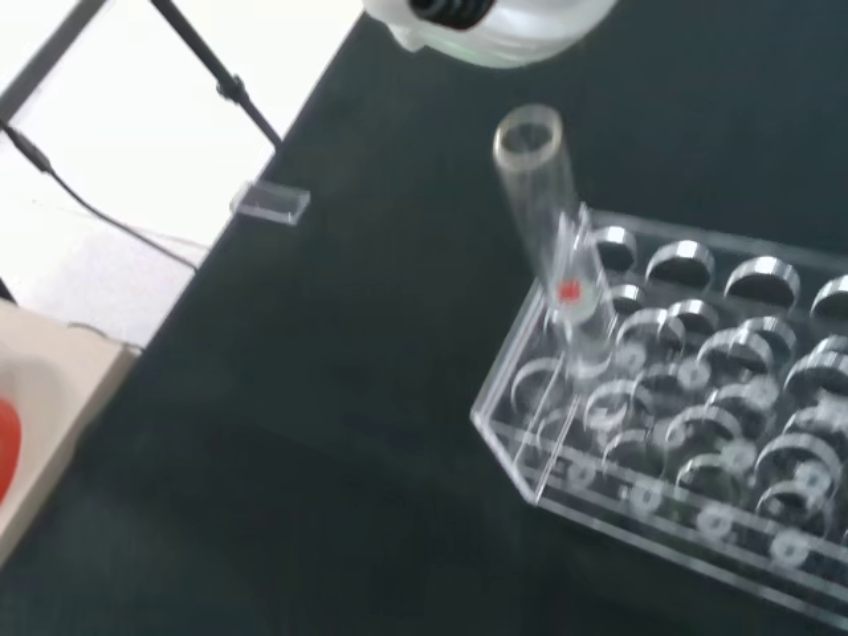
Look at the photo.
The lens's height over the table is 0.290 m.
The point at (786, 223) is 0.000 m above the table.
